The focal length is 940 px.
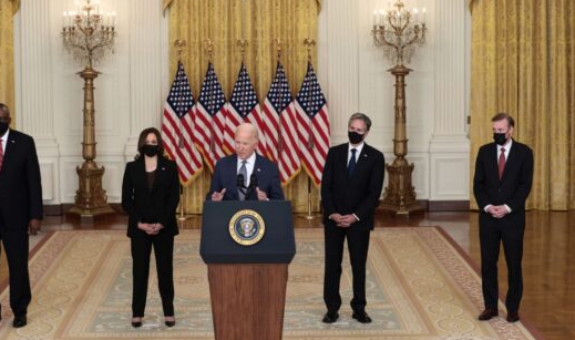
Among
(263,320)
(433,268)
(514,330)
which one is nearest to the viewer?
(263,320)

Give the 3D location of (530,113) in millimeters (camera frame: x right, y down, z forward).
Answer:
(3589, -836, 13905)

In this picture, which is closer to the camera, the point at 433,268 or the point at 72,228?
the point at 433,268

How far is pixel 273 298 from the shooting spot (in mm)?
5837

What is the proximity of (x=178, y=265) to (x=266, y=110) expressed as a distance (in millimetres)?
4075

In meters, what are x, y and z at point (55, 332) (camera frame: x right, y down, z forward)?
(-1.80, 1.27, 7.25)

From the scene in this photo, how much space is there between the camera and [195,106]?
13.5 meters

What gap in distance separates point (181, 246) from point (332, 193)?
4.01 m

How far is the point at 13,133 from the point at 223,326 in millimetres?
2636

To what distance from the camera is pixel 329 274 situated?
7.51 meters

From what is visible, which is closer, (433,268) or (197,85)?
(433,268)

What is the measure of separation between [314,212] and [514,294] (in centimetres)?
661

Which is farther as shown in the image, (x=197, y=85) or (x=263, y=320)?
(x=197, y=85)

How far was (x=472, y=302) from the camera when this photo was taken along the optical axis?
8173 mm

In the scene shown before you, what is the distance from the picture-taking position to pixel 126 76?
13.7 metres

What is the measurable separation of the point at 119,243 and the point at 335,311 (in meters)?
4.41

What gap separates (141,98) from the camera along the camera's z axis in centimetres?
1374

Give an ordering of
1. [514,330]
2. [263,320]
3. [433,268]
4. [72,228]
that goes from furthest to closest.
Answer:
[72,228], [433,268], [514,330], [263,320]

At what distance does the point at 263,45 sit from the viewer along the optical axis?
1368 centimetres

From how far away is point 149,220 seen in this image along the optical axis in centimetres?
720

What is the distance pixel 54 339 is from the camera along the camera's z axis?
707cm

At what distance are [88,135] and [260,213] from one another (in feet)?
26.1

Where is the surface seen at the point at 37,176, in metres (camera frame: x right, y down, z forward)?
(-1.99, 0.05, 7.40)
